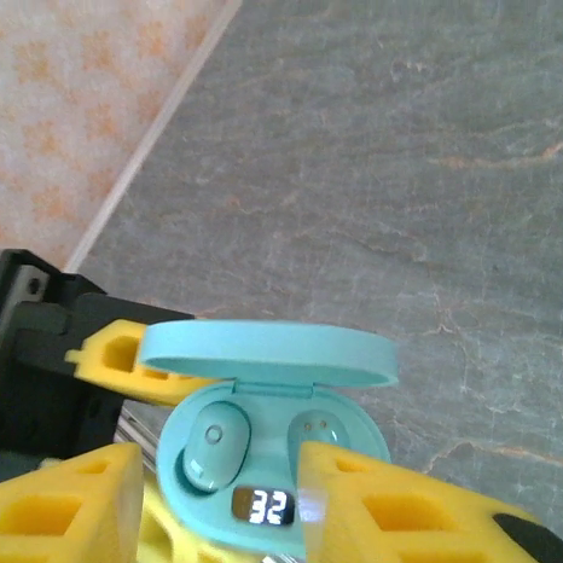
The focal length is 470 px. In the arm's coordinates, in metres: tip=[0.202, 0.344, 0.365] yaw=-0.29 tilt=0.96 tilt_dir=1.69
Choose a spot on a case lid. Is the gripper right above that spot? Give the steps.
Case lid: pixel (247, 350)
Where the gripper would land: (275, 467)
Offset right in the picture: about 0.010 m (measured parallel to the ground, though from here the point appears left of the landing spot)
Offset up in the picture: about 0.020 m
Picture right, in the arm's axes = (cos(yaw), sin(yaw)) = (cos(-0.29), sin(-0.29)) = (0.958, -0.286)
Picture up, in the arm's axes = (-sin(yaw), cos(yaw)) = (0.286, 0.958)
Move = offset right * picture right + offset up * picture up = 0.010 * (0.958, -0.286) + 0.020 * (0.286, 0.958) = (0.015, 0.016) m
New position = tip + move = (0.202, 0.344) + (0.015, 0.016) = (0.217, 0.360) m
Distance to move = sqrt(0.015^2 + 0.016^2) = 0.022 m
Lined up (within 0.02 m)? 0.022 >= 0.02, so no
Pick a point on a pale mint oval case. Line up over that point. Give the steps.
Pale mint oval case: pixel (228, 447)
Where the gripper would land: (275, 467)
Offset right in the picture: about -0.010 m
Offset up in the picture: about 0.004 m
Picture right, in the arm's axes = (cos(yaw), sin(yaw)) = (cos(-0.29), sin(-0.29)) = (0.958, -0.286)
Picture up, in the arm's axes = (-sin(yaw), cos(yaw)) = (0.286, 0.958)
Move = offset right * picture right + offset up * picture up = -0.010 * (0.958, -0.286) + 0.004 * (0.286, 0.958) = (-0.008, 0.007) m
New position = tip + move = (0.202, 0.344) + (-0.008, 0.007) = (0.194, 0.351) m
Distance to move = sqrt((-0.008)^2 + 0.007^2) = 0.011 m
Lined up before the move (within 0.02 m)? 0.011 < 0.02, so yes
